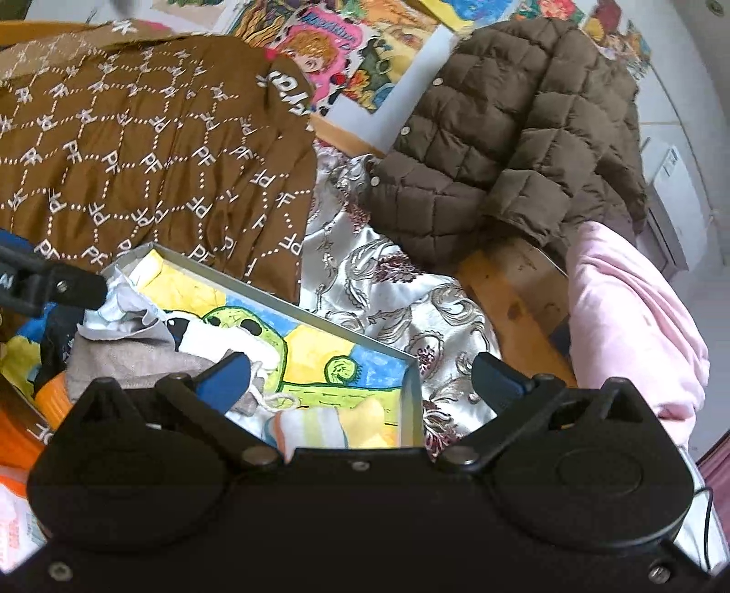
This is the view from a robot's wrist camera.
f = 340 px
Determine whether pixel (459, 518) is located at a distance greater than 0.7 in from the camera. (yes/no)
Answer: yes
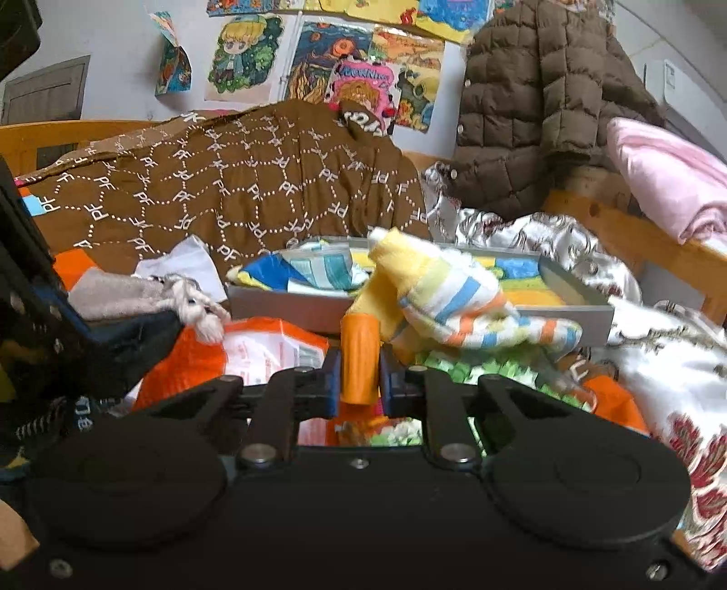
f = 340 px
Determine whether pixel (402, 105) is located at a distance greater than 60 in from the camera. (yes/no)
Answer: no
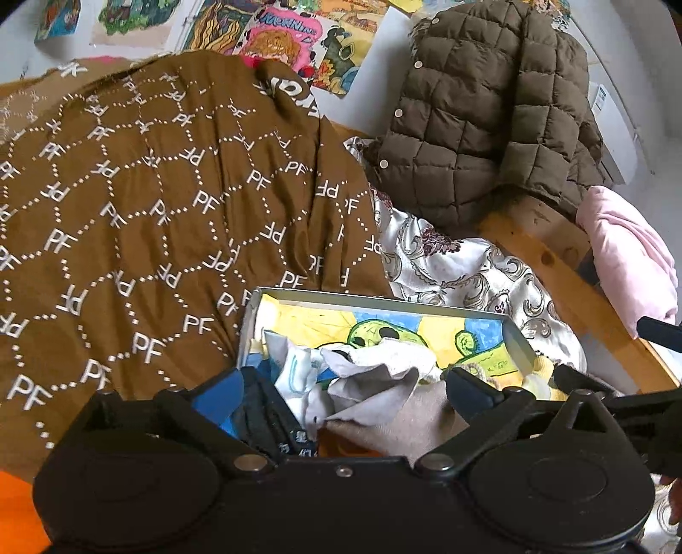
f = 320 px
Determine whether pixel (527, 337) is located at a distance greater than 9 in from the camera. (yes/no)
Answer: yes
